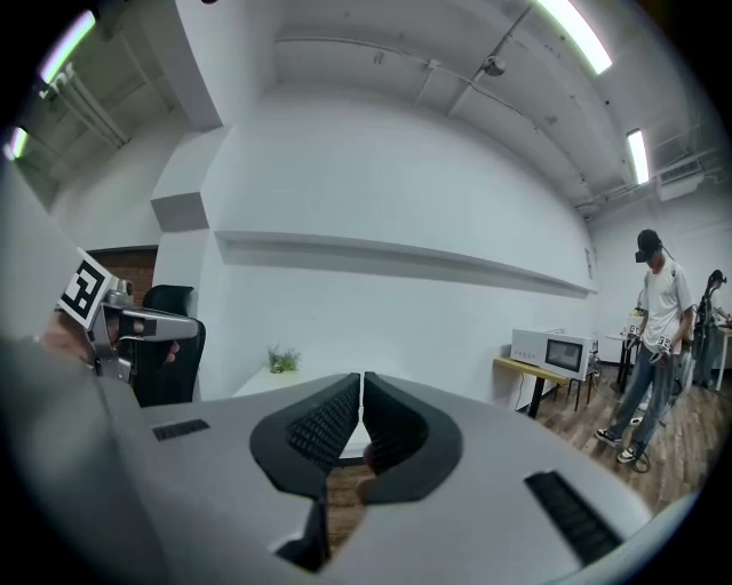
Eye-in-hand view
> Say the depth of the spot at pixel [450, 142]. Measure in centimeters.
Approximately 118.7 cm
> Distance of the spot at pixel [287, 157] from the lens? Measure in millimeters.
Approximately 863 mm
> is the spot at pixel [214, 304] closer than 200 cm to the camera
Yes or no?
Yes
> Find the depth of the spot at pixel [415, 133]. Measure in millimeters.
Approximately 1113 mm
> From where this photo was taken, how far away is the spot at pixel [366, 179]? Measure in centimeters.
Approximately 95.1 cm
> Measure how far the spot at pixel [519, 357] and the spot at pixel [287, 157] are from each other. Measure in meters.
Approximately 2.142 m
